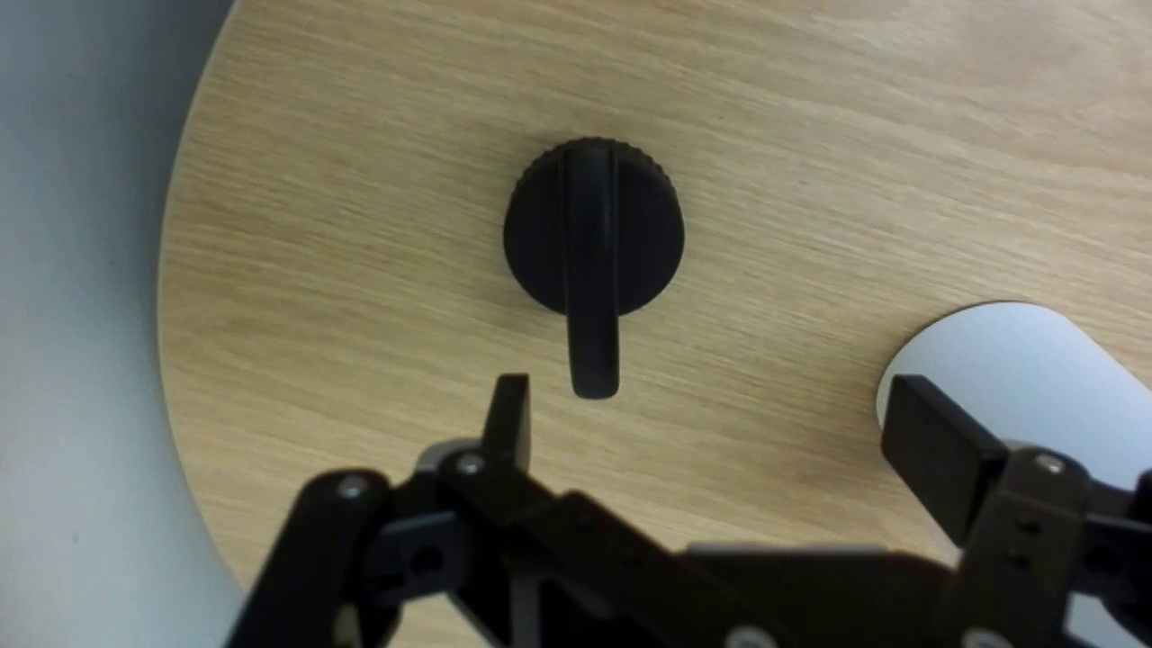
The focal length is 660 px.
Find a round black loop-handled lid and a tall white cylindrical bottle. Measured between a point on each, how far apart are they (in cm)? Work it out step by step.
Round black loop-handled lid: at (594, 243), depth ≈ 21.3 cm
Tall white cylindrical bottle: at (1016, 364), depth ≈ 24.9 cm
Offset across the image ≈ 16.5 cm
Depth offset = 24.9 − 21.3 = 3.6 cm
Total distance = √(offset across the image² + depth offset²) = √(16.5² + 3.6²) = 16.9 cm
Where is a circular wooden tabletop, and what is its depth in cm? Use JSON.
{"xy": [361, 161], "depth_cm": 25.5}
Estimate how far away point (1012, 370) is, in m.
0.248
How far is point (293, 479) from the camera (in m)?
0.346
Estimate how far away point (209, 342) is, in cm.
30.2
